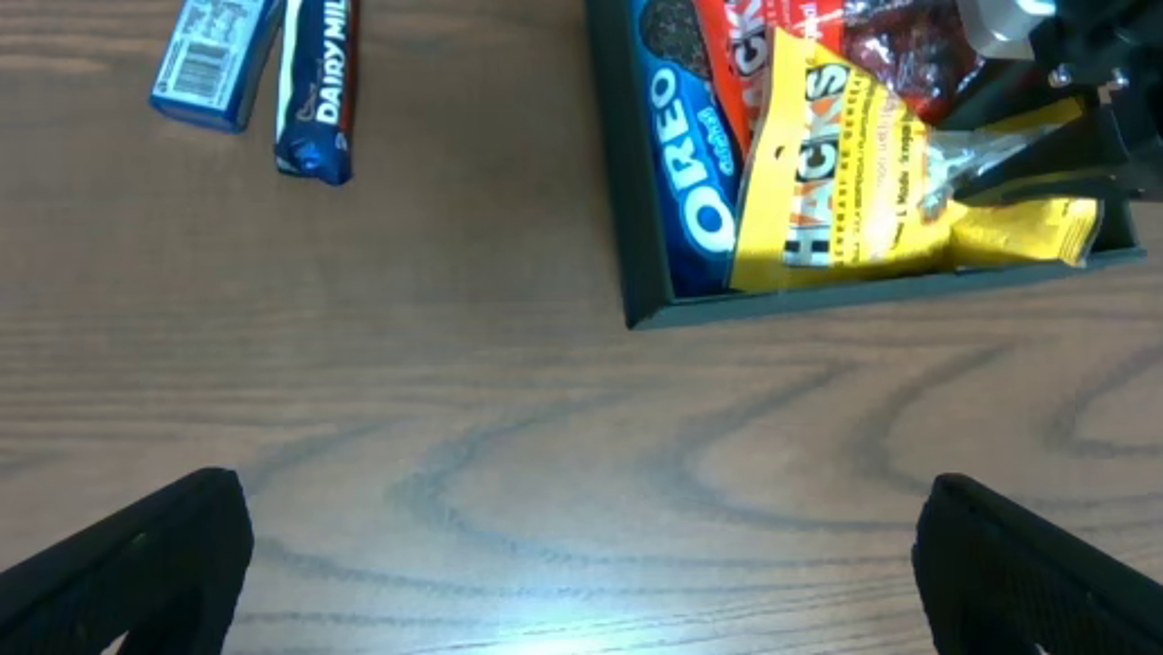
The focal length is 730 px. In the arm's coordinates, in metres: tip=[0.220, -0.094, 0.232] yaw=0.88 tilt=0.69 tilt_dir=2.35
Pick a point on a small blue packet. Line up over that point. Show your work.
Small blue packet: at (219, 48)
Where the gripper would land: (525, 450)
Offset right in the picture ≈ -0.148 m
Offset up in the picture ≈ 0.179 m
Picture right, in the arm's axes = (cos(yaw), sin(yaw)) = (cos(0.88), sin(0.88)) = (0.637, 0.771)
Picture up, in the arm's axes = (-sin(yaw), cos(yaw)) = (-0.771, 0.637)
Move = offset right × picture right + offset up × picture up = -0.148 × (0.637, 0.771) + 0.179 × (-0.771, 0.637) = (-0.232, 0.000) m
Target = tip + move = (0.220, -0.094) + (-0.232, 0.000) = (-0.012, -0.094) m
Length of the move = √((-0.232)² + 0.000²) = 0.232 m
Lined up before moving (within 0.02 m)? 0.232 ≥ 0.02, so no
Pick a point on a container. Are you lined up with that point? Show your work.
Container: at (633, 185)
Where the gripper would land: (525, 450)
Offset right in the picture ≈ 0.040 m
Offset up in the picture ≈ 0.111 m
Picture right, in the arm's axes = (cos(yaw), sin(yaw)) = (cos(0.88), sin(0.88)) = (0.637, 0.771)
Picture up, in the arm's axes = (-sin(yaw), cos(yaw)) = (-0.771, 0.637)
Move = offset right × picture right + offset up × picture up = 0.040 × (0.637, 0.771) + 0.111 × (-0.771, 0.637) = (-0.060, 0.102) m
Target = tip + move = (0.220, -0.094) + (-0.060, 0.102) = (0.160, 0.008) m
Length of the move = √((-0.060)² + 0.102²) = 0.118 m
Lined up (within 0.02 m)? 0.118 ≥ 0.02, so no
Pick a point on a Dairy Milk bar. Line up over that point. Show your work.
Dairy Milk bar: at (320, 32)
Where the gripper would land: (525, 450)
Offset right in the picture ≈ -0.102 m
Offset up in the picture ≈ 0.187 m
Picture right, in the arm's axes = (cos(yaw), sin(yaw)) = (cos(0.88), sin(0.88)) = (0.637, 0.771)
Picture up, in the arm's axes = (-sin(yaw), cos(yaw)) = (-0.771, 0.637)
Move = offset right × picture right + offset up × picture up = -0.102 × (0.637, 0.771) + 0.187 × (-0.771, 0.637) = (-0.209, 0.040) m
Target = tip + move = (0.220, -0.094) + (-0.209, 0.040) = (0.011, -0.054) m
Length of the move = √((-0.209)² + 0.040²) = 0.213 m
Lined up before moving (within 0.02 m)? 0.213 ≥ 0.02, so no
